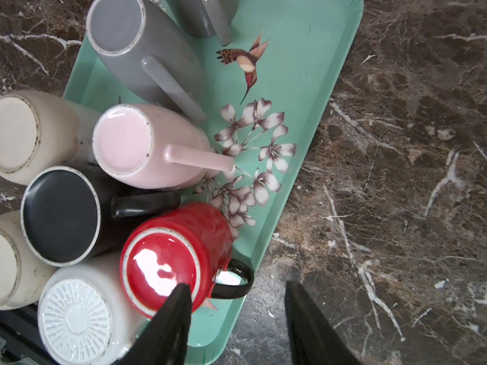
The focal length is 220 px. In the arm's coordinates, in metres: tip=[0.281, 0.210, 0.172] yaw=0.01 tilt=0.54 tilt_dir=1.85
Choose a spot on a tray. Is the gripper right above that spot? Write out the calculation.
Tray: pixel (305, 15)
Where the gripper would land: (259, 226)
Error right in the image ≈ 0.052 m
Error up in the image ≈ 0.227 m
Image right, in the arm's axes = (cos(yaw), sin(yaw)) = (cos(0.01), sin(0.01)) = (1.000, 0.010)
Image up, in the arm's axes = (-sin(yaw), cos(yaw)) = (-0.010, 1.000)
Move = error right * image right + error up * image up = 0.052 * (1.000, 0.010) + 0.227 * (-0.010, 1.000) = (0.050, 0.228) m
New position = tip + move = (0.281, 0.210) + (0.050, 0.228) = (0.331, 0.438) m
Distance to move = sqrt(0.050^2 + 0.228^2) = 0.233 m
Lined up (within 0.02 m)? 0.233 >= 0.02, so no
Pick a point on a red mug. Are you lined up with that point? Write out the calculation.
Red mug: pixel (177, 249)
Where the gripper would land: (259, 226)
Error right in the image ≈ -0.061 m
Error up in the image ≈ -0.004 m
Image right, in the arm's axes = (cos(yaw), sin(yaw)) = (cos(0.01), sin(0.01)) = (1.000, 0.010)
Image up, in the arm's axes = (-sin(yaw), cos(yaw)) = (-0.010, 1.000)
Move = error right * image right + error up * image up = -0.061 * (1.000, 0.010) + (-0.004) * (-0.010, 1.000) = (-0.061, -0.005) m
New position = tip + move = (0.281, 0.210) + (-0.061, -0.005) = (0.220, 0.205) m
Distance to move = sqrt((-0.061)^2 + (-0.005)^2) = 0.061 m
Lined up (within 0.02 m)? 0.061 >= 0.02, so no
